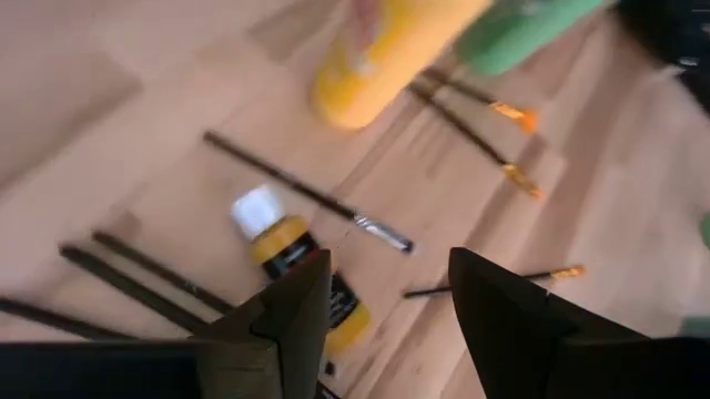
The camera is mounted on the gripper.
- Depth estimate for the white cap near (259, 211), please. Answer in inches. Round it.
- Its depth is about 8 inches.
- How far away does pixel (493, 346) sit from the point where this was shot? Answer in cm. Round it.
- 8 centimeters or so.
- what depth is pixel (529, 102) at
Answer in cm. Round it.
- Around 32 centimeters.
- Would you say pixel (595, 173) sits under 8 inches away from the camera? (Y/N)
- N
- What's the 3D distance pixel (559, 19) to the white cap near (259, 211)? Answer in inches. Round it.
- approx 9 inches
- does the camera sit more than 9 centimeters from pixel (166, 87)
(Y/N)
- Y
